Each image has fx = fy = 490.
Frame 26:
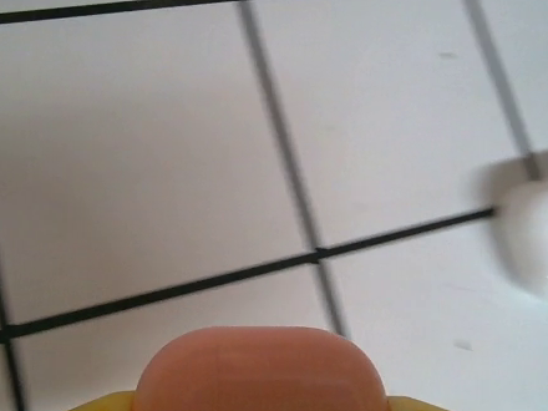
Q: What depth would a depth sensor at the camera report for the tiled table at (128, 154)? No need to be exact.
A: 16 centimeters.
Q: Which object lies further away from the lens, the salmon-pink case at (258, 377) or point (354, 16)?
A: Point (354, 16).
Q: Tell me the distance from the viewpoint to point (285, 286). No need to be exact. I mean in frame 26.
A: 16 centimeters.
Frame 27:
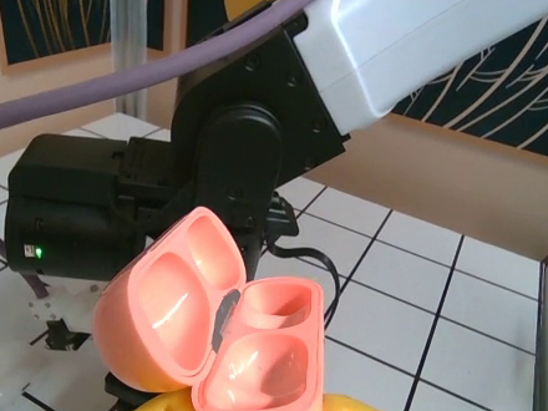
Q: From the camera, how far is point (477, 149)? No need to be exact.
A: 69 centimeters.
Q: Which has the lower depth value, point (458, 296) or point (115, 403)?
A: Point (115, 403).
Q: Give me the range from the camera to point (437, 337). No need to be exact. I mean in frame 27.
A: 49 centimeters.
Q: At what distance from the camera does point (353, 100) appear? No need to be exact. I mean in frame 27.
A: 20 centimeters.
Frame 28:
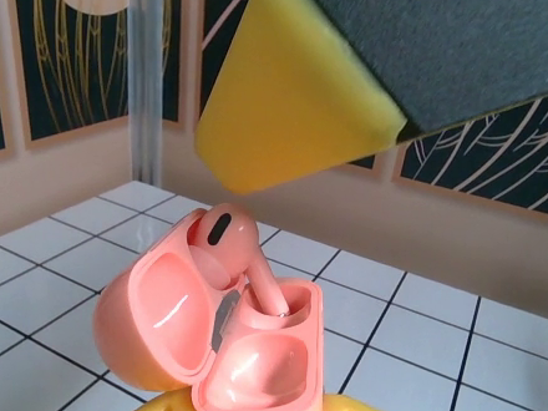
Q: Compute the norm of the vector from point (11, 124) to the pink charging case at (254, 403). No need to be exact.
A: 68 centimeters.
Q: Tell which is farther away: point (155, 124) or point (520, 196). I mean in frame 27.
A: Point (155, 124).
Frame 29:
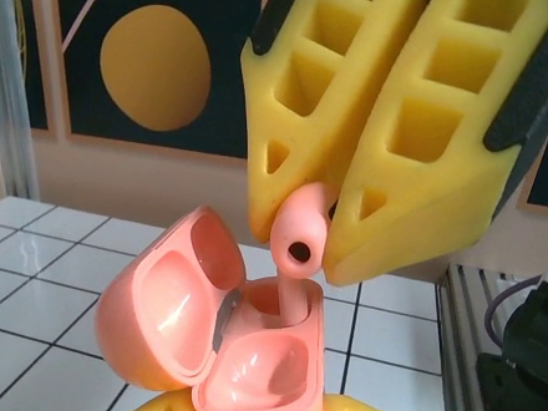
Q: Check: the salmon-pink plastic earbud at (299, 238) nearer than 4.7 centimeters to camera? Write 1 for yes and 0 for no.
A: 0
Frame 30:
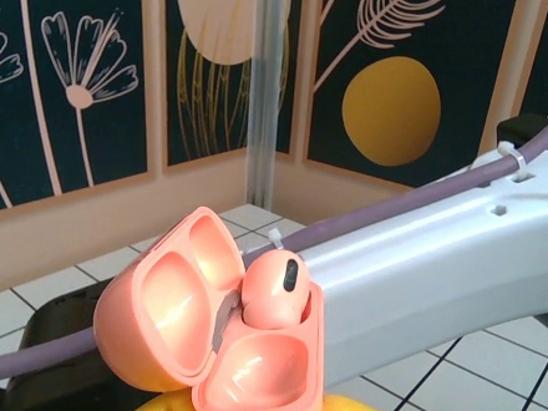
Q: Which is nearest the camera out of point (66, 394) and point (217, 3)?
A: Point (66, 394).
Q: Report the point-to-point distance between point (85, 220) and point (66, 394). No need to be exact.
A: 64 centimeters.
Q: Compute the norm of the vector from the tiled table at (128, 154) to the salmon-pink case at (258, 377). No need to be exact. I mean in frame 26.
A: 10 centimeters.
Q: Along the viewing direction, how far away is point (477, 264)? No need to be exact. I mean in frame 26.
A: 18 centimeters.
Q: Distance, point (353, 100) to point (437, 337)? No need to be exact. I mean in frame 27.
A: 36 centimeters.
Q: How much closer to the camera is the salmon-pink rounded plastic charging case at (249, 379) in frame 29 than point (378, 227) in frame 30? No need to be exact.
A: 11 centimeters.
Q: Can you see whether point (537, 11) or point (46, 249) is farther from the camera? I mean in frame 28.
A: Point (46, 249).
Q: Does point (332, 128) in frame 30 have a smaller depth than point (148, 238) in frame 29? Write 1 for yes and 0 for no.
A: 0
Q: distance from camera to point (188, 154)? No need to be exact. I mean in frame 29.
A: 78 centimeters.
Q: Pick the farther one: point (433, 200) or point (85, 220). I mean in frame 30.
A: Point (85, 220).
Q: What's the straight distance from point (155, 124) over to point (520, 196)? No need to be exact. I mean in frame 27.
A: 61 centimeters.
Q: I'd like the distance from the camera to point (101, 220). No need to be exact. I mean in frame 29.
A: 77 centimeters.
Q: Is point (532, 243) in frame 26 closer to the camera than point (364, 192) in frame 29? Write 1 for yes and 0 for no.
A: 0
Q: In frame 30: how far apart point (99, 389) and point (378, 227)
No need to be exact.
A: 12 centimeters.
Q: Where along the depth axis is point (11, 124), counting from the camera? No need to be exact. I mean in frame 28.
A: 65 centimeters.
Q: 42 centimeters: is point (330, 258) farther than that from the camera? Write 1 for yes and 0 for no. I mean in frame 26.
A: 0
